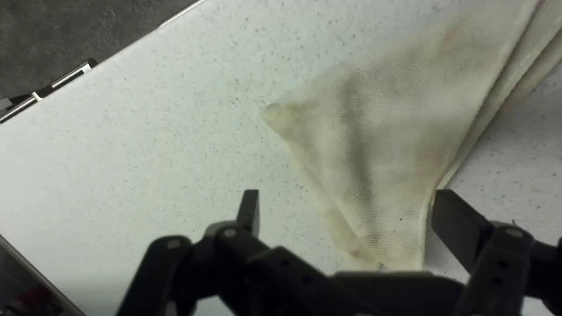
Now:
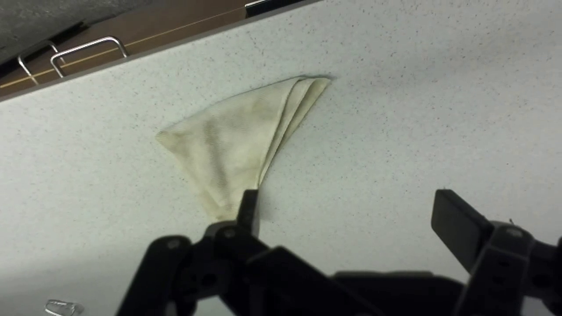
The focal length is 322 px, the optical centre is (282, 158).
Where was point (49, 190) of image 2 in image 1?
[143, 191]
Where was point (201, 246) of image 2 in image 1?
on the gripper
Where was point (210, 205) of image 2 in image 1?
[342, 231]
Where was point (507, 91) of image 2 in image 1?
out of view
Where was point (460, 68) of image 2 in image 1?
out of view
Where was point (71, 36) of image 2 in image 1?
hidden
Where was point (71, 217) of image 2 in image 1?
[167, 226]
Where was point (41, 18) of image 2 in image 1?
hidden
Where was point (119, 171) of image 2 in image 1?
[216, 170]
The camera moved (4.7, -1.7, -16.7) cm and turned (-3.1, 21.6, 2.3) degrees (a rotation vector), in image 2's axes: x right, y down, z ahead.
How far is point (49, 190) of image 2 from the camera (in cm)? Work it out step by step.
Match in image 1: (143, 191)
Lens distortion: small
With the camera's turn undone = (143, 191) rotated by (3.1, -21.6, -2.3) degrees = (-36, 190)
Shift in x = -36 − 49 = -85 px
Pixels from centre = -36 − 282 = -318 px
Depth = (focal length × move right − pixels from centre × move ahead) / shift = (322 × 4.7 − (-318) × (-16.7)) / (-85) = (1513.4 − 5310.6) / (-85) = -3797.2 / (-85) = 44.7 cm
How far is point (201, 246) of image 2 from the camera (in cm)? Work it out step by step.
Match in image 1: it moves with the camera, so can't triangulate
Estimated depth ≈ 11.6 cm
